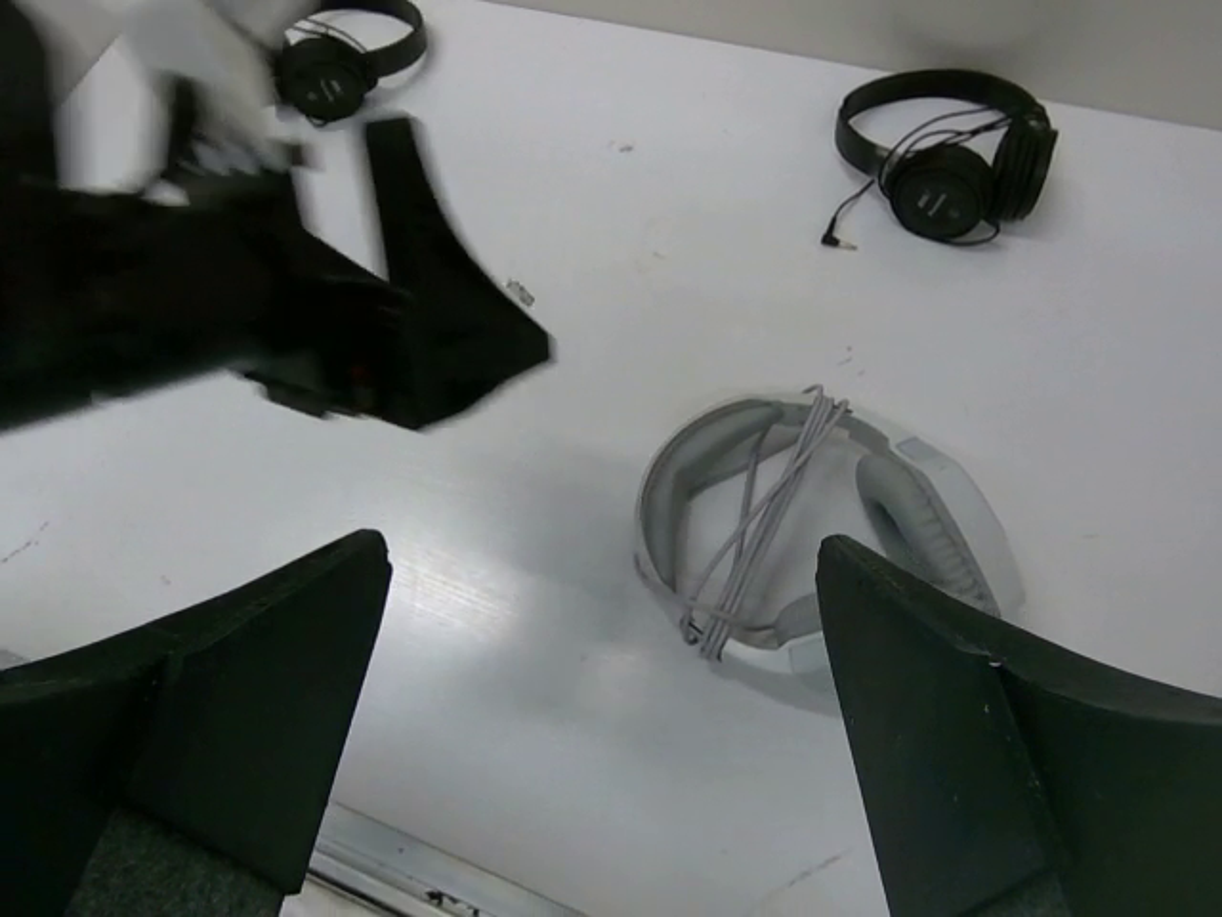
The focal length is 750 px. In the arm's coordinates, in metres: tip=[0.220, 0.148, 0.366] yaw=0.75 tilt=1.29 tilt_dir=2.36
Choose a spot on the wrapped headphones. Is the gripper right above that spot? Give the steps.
Wrapped headphones: at (669, 478)
Going straight down, the gripper lands at: (691, 710)
Error right in the picture ≈ -0.008 m
Error up in the picture ≈ 0.139 m
Picture right, in the arm's axes = (cos(yaw), sin(yaw)) = (cos(0.75), sin(0.75)) = (0.732, 0.682)
Picture up, in the arm's axes = (-sin(yaw), cos(yaw)) = (-0.682, 0.732)
Move = error right * picture right + error up * picture up = -0.008 * (0.732, 0.682) + 0.139 * (-0.682, 0.732) = (-0.101, 0.096) m
New position = tip + move = (0.220, 0.148) + (-0.101, 0.096) = (0.119, 0.244) m
Distance to move = sqrt((-0.101)^2 + 0.096^2) = 0.139 m
Lined up (within 0.02 m)? 0.139 >= 0.02, so no
